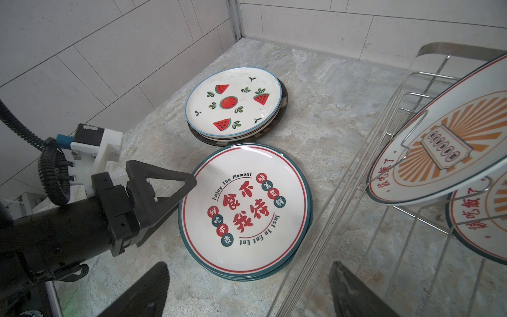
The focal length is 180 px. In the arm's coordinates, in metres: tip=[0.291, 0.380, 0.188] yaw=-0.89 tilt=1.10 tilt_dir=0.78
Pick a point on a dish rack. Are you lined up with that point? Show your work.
Dish rack: pixel (397, 245)
Where the gripper would land if it went straight down: (269, 292)
Gap right in the picture ≈ 0.169 m
Gap up in the picture ≈ 0.045 m
Picture right, in the arm's axes = (cos(yaw), sin(yaw)) = (cos(-0.89), sin(-0.89)) = (0.629, -0.777)
Picture up, in the arm's axes = (-sin(yaw), cos(yaw)) = (0.777, 0.629)
Move = gap right · picture right + gap up · picture up = 0.169 · (0.629, -0.777) + 0.045 · (0.777, 0.629) = (0.141, -0.103) m
Goal = tip + move = (0.291, 0.380) + (0.141, -0.103) = (0.432, 0.277) m
Distance to move = √(0.141² + (-0.103)²) = 0.175 m
Lined up (within 0.02 m)? 0.175 ≥ 0.02, so no
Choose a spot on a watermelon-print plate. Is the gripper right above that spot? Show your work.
Watermelon-print plate: pixel (233, 102)
Where the gripper would land if it went straight down: (269, 292)
Gap right in the picture ≈ -0.044 m
Gap up in the picture ≈ 0.321 m
Picture right, in the arm's axes = (cos(yaw), sin(yaw)) = (cos(-0.89), sin(-0.89)) = (0.629, -0.777)
Picture up, in the arm's axes = (-sin(yaw), cos(yaw)) = (0.777, 0.629)
Move = gap right · picture right + gap up · picture up = -0.044 · (0.629, -0.777) + 0.321 · (0.777, 0.629) = (0.222, 0.236) m
Goal = tip + move = (0.291, 0.380) + (0.222, 0.236) = (0.513, 0.616) m
Distance to move = √(0.222² + 0.236²) = 0.324 m
Lined up (within 0.02 m)? 0.324 ≥ 0.02, so no
